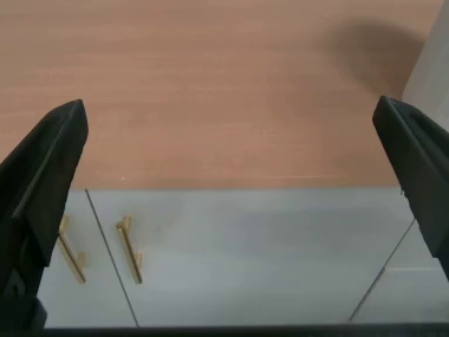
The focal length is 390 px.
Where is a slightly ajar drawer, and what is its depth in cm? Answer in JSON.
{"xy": [261, 258], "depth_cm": 56.0}
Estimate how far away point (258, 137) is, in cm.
45.3
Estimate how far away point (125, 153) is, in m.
0.436
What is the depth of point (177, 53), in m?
0.587
